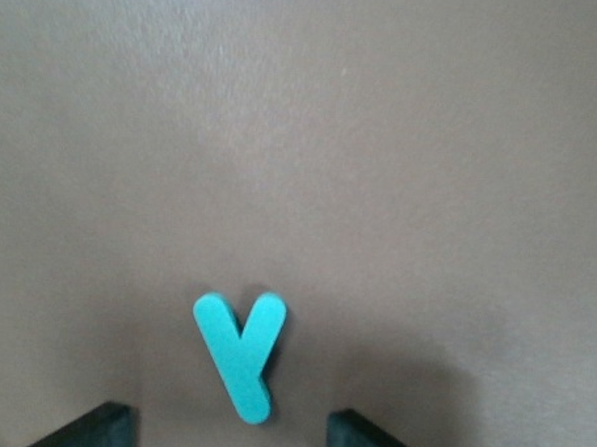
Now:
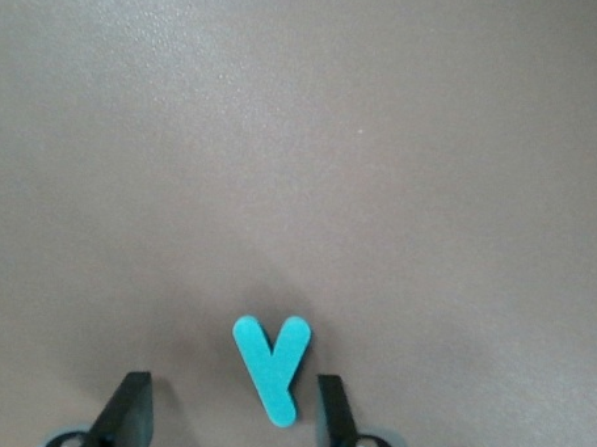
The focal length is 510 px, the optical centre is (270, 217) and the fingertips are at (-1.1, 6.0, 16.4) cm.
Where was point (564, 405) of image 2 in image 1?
[592, 396]
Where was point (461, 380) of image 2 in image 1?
[467, 367]
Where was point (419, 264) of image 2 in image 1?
[416, 229]
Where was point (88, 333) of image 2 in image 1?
[24, 316]
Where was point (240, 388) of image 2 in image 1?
[202, 378]
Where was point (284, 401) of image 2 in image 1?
[254, 392]
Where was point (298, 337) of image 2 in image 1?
[272, 317]
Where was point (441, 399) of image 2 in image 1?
[444, 389]
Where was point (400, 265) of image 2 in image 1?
[394, 230]
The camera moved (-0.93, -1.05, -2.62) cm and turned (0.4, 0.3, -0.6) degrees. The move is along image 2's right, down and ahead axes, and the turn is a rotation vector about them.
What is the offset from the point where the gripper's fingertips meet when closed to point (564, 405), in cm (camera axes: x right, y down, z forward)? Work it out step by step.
Match in image 1: (592, 396)
Lens distortion: small
Without the rotation = (592, 396) rotated by (-0.4, -0.3, 0.6) degrees = (587, 403)
Parallax in x = 587 - 564 = 23 px
Pixels from centre = 587 - 270 = 317 px
Depth = (focal length × move right - pixels from centre × move ahead) / parallax = (510 × (-0.93) - 317 × (-2.62)) / 23 = (-474.3 - (-830.54)) / 23 = 356.24 / 23 = 15.5 cm
Right of the camera ≈ 9.1 cm
Down from the camera ≈ 5.8 cm
Offset = (right, down, depth) - fingertips = (9.1, 5.8, 15.5) - (-1.1, 6.0, 16.4) = (10.2, -0.2, -0.9) cm
Would the fingertips close on that exact spot? no
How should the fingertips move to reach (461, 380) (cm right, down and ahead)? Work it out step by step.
Match in image 1: (467, 367)
Lens distortion: small
Without the rotation = (467, 367) rotated by (-0.4, -0.3, 0.6) degrees = (463, 373)
Parallax in y = 373 - 380 = -7 px, too small to triangulate
Estimated depth ≈ 16.0 cm
Right of the camera = (x - centre x) × depth / focal length = (461 - 270) × 16.0 / 510 = 6.0 cm
Down from the camera = (y - centre y) × depth / focal length = (380 - 217) × 16.0 / 510 = 5.1 cm
Offset = (right, down, depth) - fingertips = (6.0, 5.1, 16.0) - (-1.1, 6.0, 16.4) = (7.1, -0.9, -0.4) cm
Would the fingertips close on that exact spot? no
